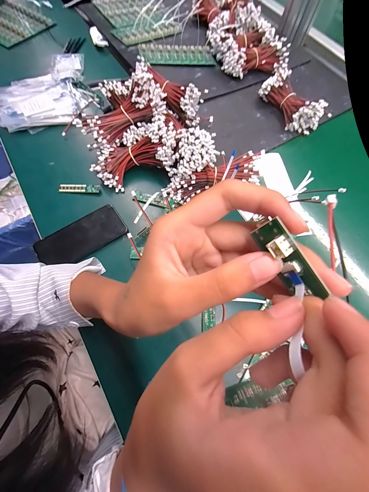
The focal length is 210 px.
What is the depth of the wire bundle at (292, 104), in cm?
49.5
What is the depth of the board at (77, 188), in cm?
41.4
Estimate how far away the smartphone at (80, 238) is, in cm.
37.9
